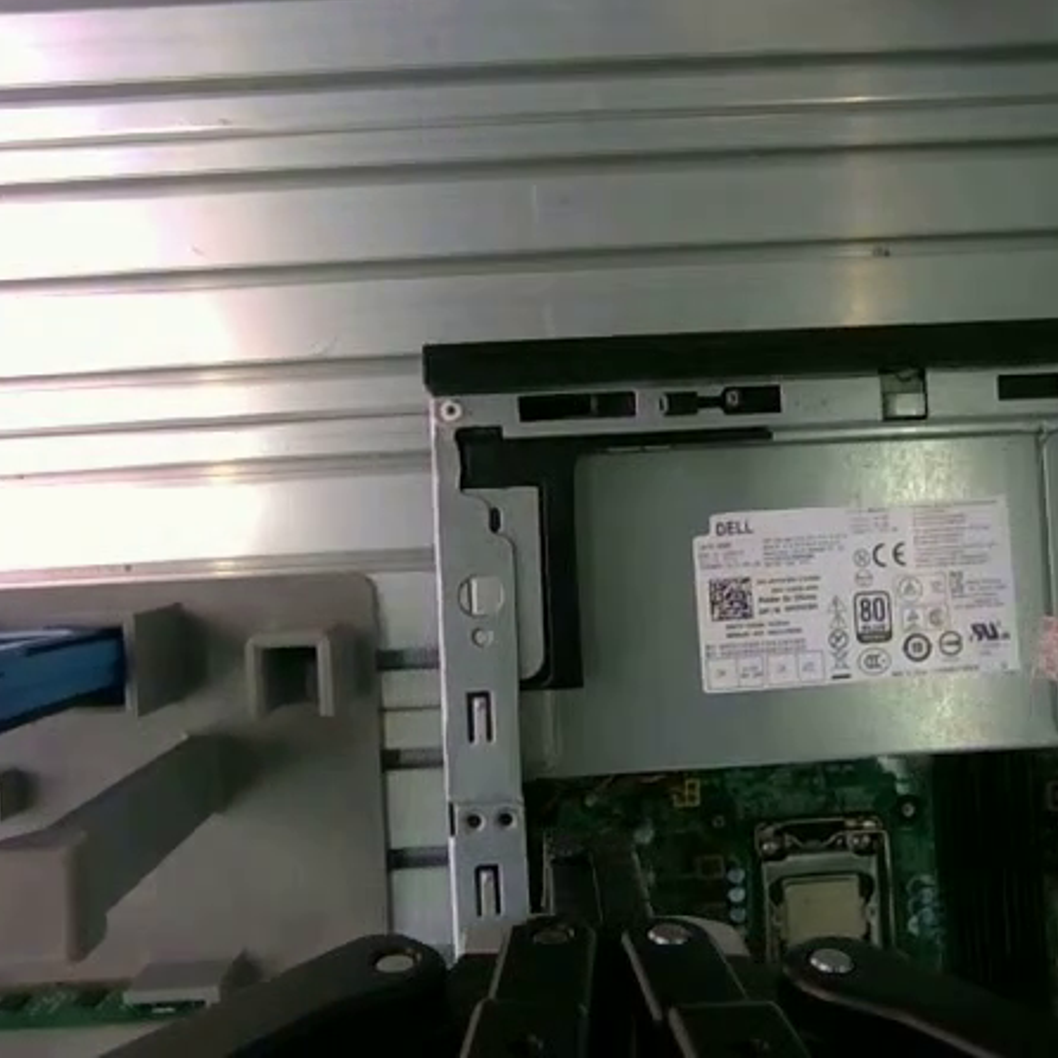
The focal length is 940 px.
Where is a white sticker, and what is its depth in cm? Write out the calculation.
Position in the image: (812, 596)
Edges: (699, 605), (1014, 582)
Size in pixels = √((1014 − 699)² + (605 − 582)²) = 316 px
Actual size ≈ 7.7 cm
Distance = focal length × actual size ÷ size in pixels = 940 × 7.7 ÷ 316 = 22.9 cm
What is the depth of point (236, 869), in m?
0.367
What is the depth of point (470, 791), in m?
0.205
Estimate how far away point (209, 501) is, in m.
0.379
